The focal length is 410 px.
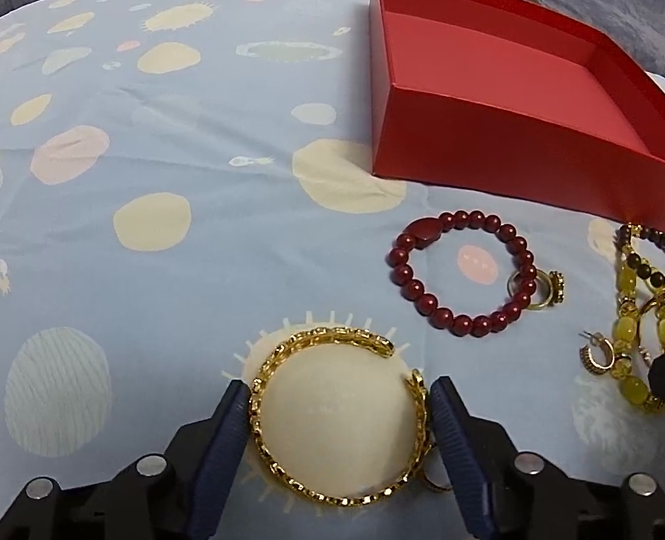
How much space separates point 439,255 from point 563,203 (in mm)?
85

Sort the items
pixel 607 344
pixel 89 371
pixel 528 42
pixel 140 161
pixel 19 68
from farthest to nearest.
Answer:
1. pixel 528 42
2. pixel 19 68
3. pixel 140 161
4. pixel 607 344
5. pixel 89 371

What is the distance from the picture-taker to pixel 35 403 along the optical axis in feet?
0.359

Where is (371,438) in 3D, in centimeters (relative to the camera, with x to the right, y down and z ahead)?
(1.2, 5.3, 11.9)

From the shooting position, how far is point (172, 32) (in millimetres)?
266

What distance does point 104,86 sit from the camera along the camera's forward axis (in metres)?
0.216

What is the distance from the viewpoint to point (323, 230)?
16.3 cm

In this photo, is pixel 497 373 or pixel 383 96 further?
pixel 383 96

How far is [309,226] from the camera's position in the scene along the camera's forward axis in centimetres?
16.4

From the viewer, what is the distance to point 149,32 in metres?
0.266

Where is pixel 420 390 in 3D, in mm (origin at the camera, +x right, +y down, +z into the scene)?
(29, 40, 127)

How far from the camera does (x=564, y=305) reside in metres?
0.155

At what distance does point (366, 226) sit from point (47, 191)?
15.7 cm

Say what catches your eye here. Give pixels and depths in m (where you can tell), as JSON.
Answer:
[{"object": "cloth", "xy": [86, 222], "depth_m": 0.154}, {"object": "gold chain bangle", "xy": [337, 419]}]

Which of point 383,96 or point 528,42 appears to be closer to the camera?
point 383,96

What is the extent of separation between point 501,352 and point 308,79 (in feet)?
0.626

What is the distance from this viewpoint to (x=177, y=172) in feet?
0.574

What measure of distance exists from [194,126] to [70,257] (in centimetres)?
9.4
